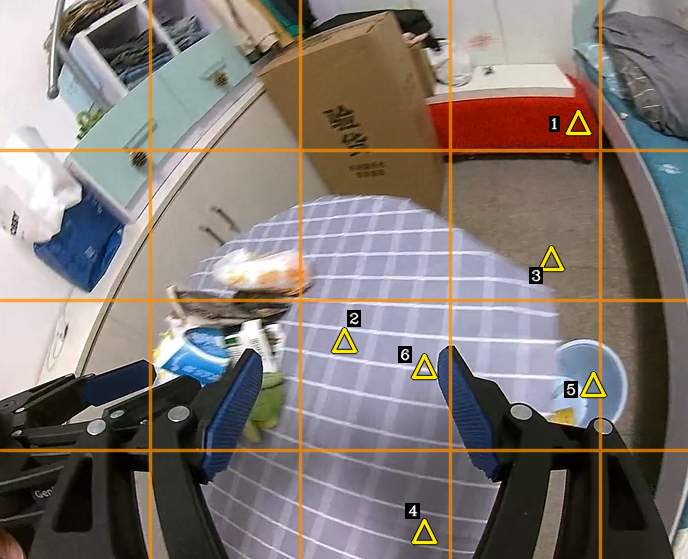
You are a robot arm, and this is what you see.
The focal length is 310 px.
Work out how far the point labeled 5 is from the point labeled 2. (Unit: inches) 30.2 inches.
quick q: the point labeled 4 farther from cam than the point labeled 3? No.
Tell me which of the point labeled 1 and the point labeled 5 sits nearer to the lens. The point labeled 5.
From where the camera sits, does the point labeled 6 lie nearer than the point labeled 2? Yes.
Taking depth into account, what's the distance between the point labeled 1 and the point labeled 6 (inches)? 52.2 inches.
